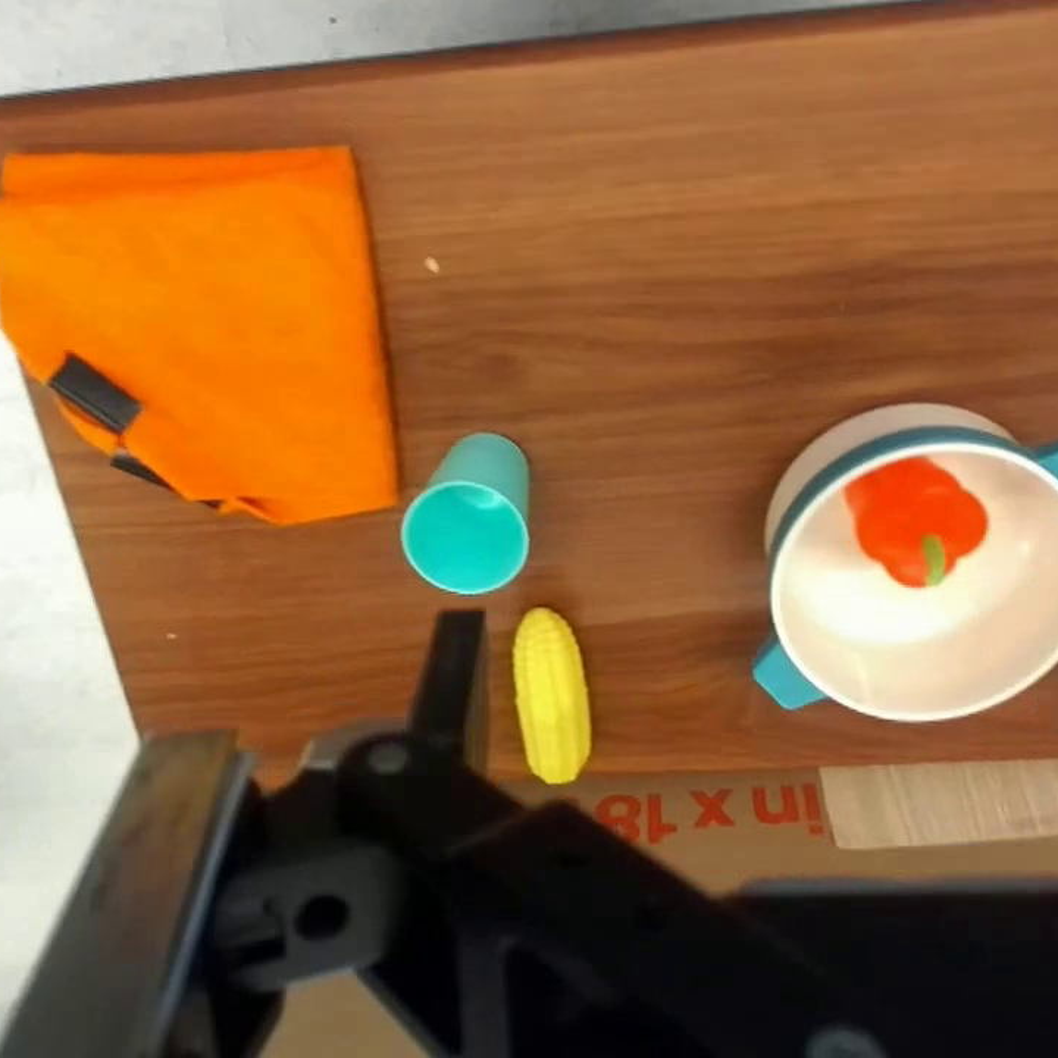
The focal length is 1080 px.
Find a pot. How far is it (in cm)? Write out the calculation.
Location: (974, 656)
Edge pixels: (921, 722), (941, 405)
Size in pixels = √((941 - 921)² + (722 - 405)²) = 318 px
Actual size ≈ 13.8 cm
Depth = focal length · actual size / size in pixels = 1080 · 13.8 / 318 = 46.9 cm
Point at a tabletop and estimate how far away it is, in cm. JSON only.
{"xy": [681, 221], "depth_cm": 43.7}
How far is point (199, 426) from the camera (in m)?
0.47
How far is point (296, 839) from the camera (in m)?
0.11
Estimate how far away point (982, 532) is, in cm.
44.1
